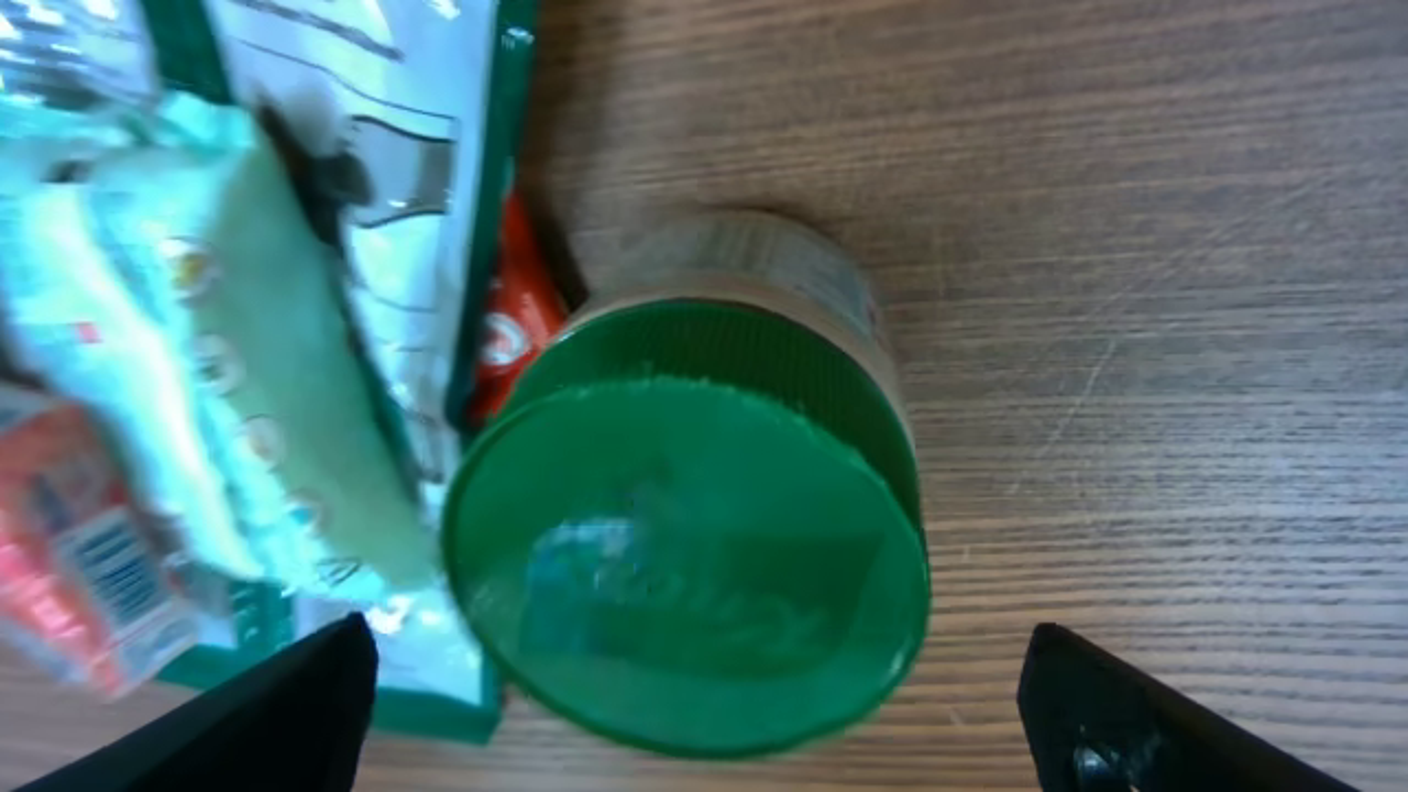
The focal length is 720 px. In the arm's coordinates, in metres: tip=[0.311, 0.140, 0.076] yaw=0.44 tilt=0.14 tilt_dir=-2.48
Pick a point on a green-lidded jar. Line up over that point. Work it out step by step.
Green-lidded jar: at (680, 551)
Spot straight below the gripper: (698, 641)
Offset right in the image ≈ -0.003 m
Offset up in the image ≈ 0.015 m
Image right, in the arm's axes = (cos(yaw), sin(yaw)) = (cos(0.44), sin(0.44)) = (0.905, 0.426)
Image up, in the arm's axes = (-sin(yaw), cos(yaw)) = (-0.426, 0.905)
Move = offset right * image right + offset up * image up = -0.003 * (0.905, 0.426) + 0.015 * (-0.426, 0.905) = (-0.009, 0.012) m
Target = tip + move = (0.311, 0.140) + (-0.009, 0.012) = (0.302, 0.152) m
Distance to move = sqrt((-0.009)^2 + 0.012^2) = 0.015 m
Lined up before the move (within 0.02 m)? 0.015 < 0.02, so yes
